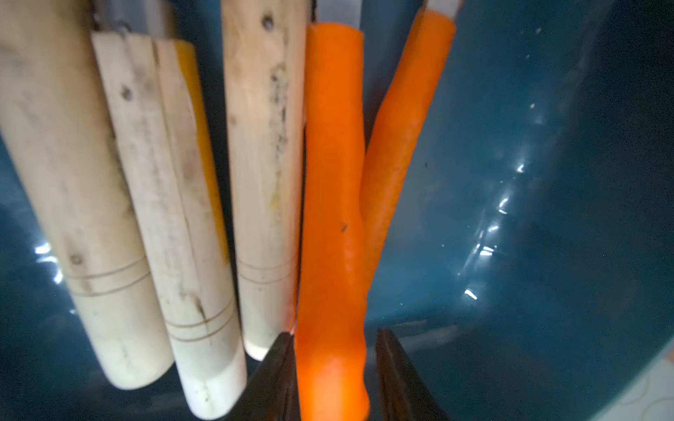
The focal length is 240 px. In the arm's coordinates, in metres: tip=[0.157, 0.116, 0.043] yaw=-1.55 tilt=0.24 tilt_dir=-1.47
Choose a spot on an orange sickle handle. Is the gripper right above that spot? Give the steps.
Orange sickle handle: at (331, 218)
Going straight down, the gripper lands at: (337, 344)
Error right in the image ≈ -0.002 m
Error up in the image ≈ 0.052 m
Image right, in the arm's axes = (cos(yaw), sin(yaw)) = (cos(-1.55), sin(-1.55)) = (0.021, -1.000)
Image up, in the arm's axes = (-sin(yaw), cos(yaw)) = (1.000, 0.021)
Move = error right × image right + error up × image up = -0.002 × (0.021, -1.000) + 0.052 × (1.000, 0.021) = (0.052, 0.003) m
Target = tip + move = (0.157, 0.116) + (0.052, 0.003) = (0.209, 0.119) m
Length of the move = √(0.052² + 0.003²) = 0.052 m
Lined up (within 0.02 m)? 0.052 ≥ 0.02, so no
